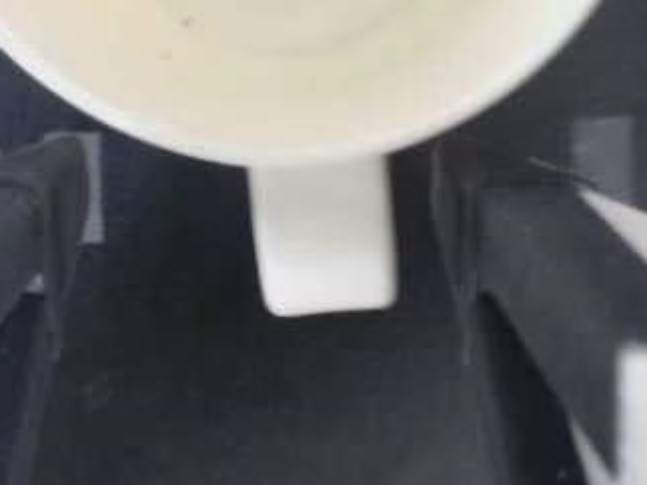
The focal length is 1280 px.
range offset the spot at (393, 5) behind the handle @ (323, 235): 6 cm
camera depth of the spot at (267, 407): 22 cm
lens-to-spot at (73, 461) distance: 22 cm
depth reading for the spot at (161, 419): 22 cm
depth of the spot at (207, 249): 22 cm
